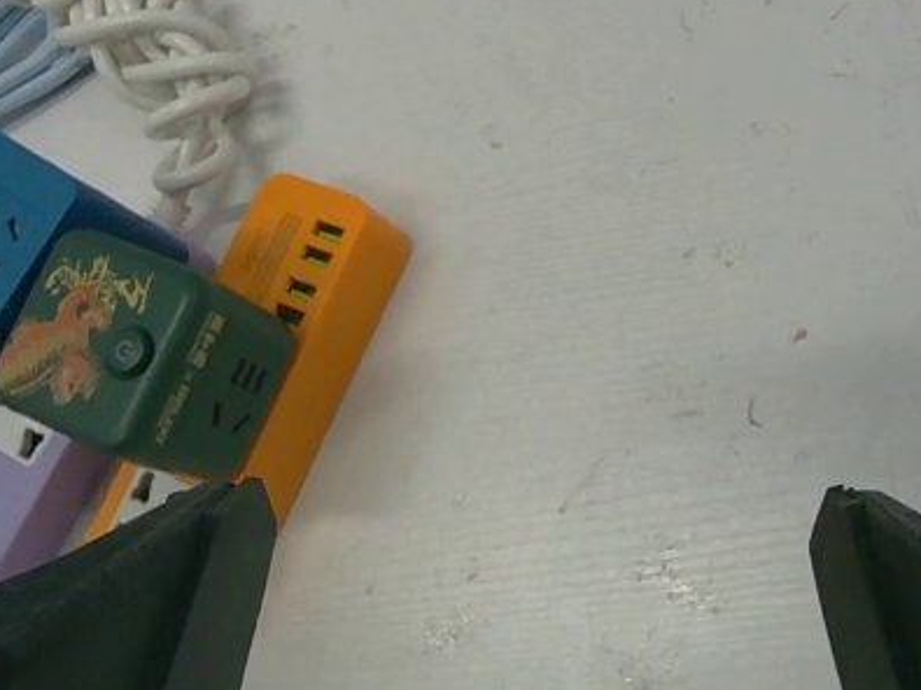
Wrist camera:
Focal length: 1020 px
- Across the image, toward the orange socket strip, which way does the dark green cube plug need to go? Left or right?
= right
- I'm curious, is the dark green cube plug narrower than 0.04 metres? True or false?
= False
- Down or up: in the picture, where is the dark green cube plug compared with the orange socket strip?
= down
